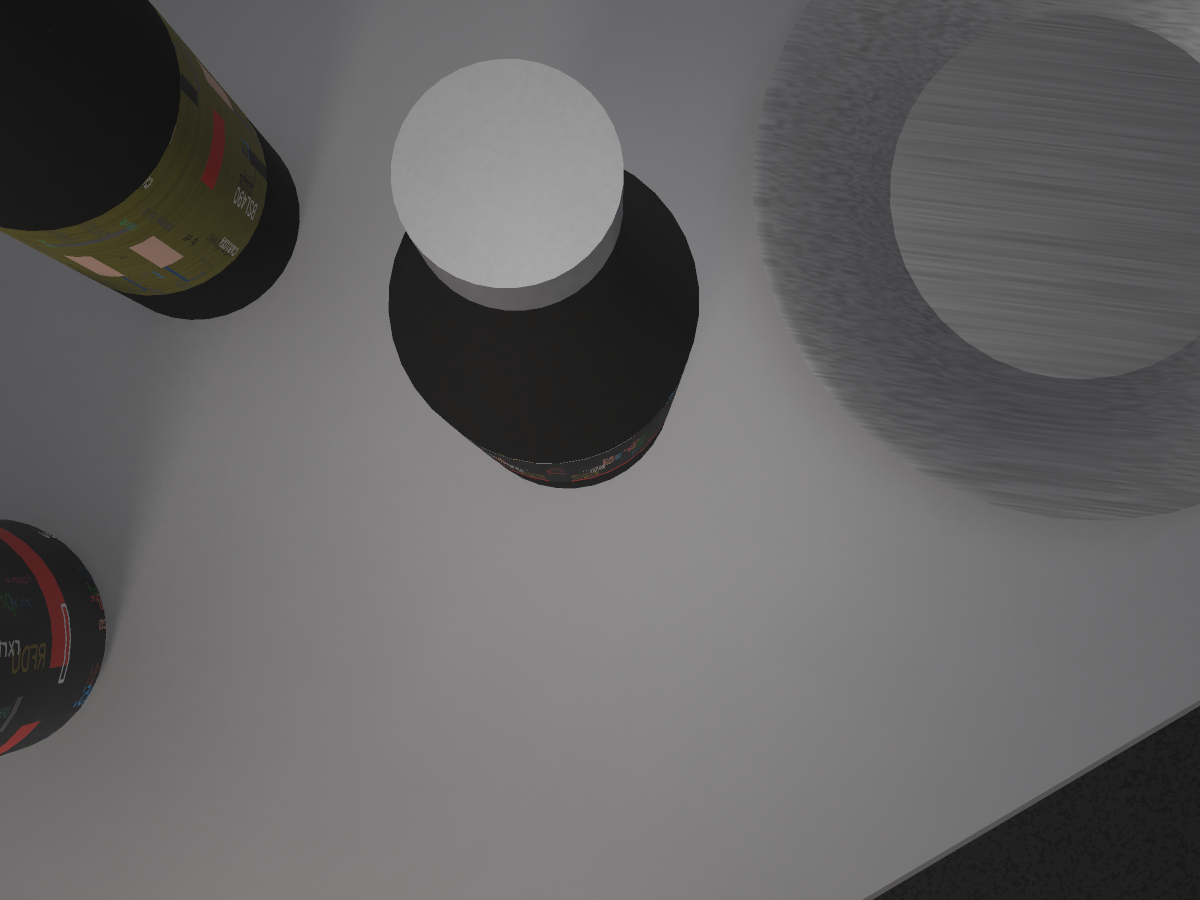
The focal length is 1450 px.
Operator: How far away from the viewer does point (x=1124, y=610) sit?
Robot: Approx. 0.409 m
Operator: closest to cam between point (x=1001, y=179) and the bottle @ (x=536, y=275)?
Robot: The bottle @ (x=536, y=275)
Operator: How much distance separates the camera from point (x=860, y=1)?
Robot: Approx. 0.409 m
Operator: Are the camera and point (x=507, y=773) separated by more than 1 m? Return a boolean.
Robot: False
